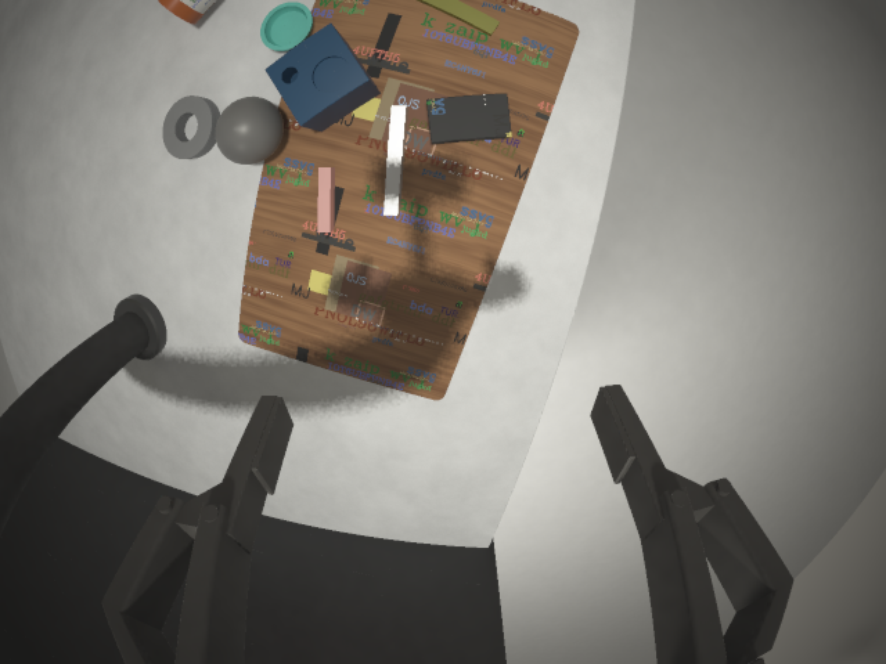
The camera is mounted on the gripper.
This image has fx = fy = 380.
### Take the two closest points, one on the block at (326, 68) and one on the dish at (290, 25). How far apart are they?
2.6 centimeters

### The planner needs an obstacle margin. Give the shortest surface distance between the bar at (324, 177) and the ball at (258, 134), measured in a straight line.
4.6 centimeters

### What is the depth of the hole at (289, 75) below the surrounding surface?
2.1 centimeters

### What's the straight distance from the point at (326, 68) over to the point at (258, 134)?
8.1 centimeters

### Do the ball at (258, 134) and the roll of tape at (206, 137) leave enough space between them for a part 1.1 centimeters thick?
yes

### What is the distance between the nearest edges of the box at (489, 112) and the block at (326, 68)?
4.5 centimeters

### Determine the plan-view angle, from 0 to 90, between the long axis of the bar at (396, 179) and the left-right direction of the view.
85°

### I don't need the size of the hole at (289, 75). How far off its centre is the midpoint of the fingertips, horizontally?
20.2 centimeters

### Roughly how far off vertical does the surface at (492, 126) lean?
90°

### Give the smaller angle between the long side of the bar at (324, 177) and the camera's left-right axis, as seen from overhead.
86°

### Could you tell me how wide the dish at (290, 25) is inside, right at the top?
4.6 centimeters

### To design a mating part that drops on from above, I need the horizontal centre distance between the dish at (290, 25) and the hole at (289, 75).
7.6 centimeters

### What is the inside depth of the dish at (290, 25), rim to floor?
0.9 centimeters

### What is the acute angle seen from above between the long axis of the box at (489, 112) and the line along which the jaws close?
5°

